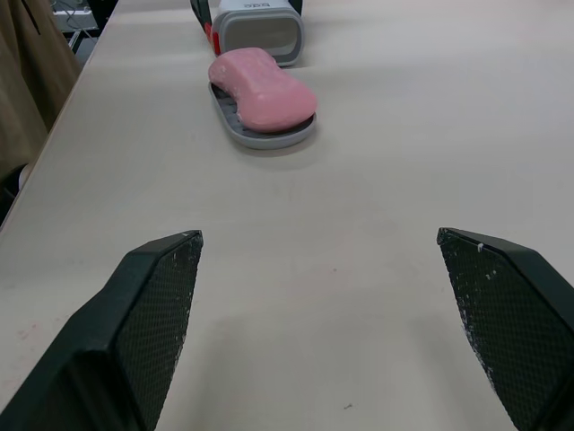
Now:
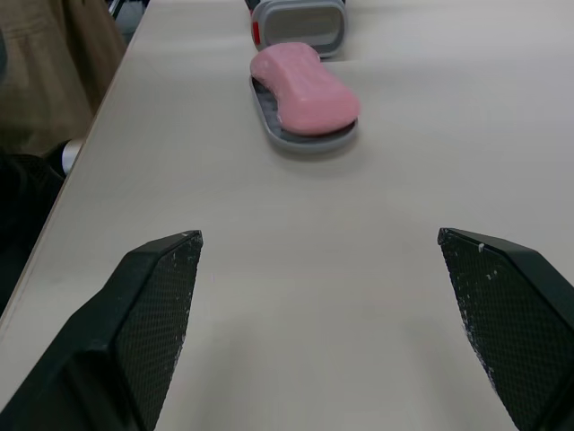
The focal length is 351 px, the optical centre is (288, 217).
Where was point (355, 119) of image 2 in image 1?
[313, 114]
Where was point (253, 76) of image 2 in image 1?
[212, 82]
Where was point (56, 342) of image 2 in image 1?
on the gripper
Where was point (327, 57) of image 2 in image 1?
[286, 65]
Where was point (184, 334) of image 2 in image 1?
on the gripper
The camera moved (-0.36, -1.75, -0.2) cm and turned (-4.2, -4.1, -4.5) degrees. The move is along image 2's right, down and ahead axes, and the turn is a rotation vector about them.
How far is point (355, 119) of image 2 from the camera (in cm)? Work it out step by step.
Same point in image 1: (313, 114)
Lens distortion: small
Without the rotation = (313, 114) rotated by (4.2, 4.1, 4.5) degrees = (349, 88)
Parallax in y = 88 - 119 = -31 px
Pixels from centre = 88 - 217 = -129 px
Depth = (focal length · move down - pixels from centre · move ahead) / parallax = (351 · (-1.75) - (-129) · (-0.2)) / (-31) = (-614.25 - 25.8) / (-31) = -640.05 / (-31) = 20.6 cm
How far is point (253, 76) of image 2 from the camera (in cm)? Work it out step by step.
Same point in image 1: (212, 82)
Lens distortion: small
Without the rotation = (212, 82) rotated by (4.2, 4.1, 4.5) degrees = (248, 49)
Parallax in y = 49 - 76 = -27 px
Pixels from centre = 49 - 217 = -168 px
Depth = (focal length · move down - pixels from centre · move ahead) / parallax = (351 · (-1.75) - (-168) · (-0.2)) / (-27) = (-614.25 - 33.6) / (-27) = -647.85 / (-27) = 24.0 cm
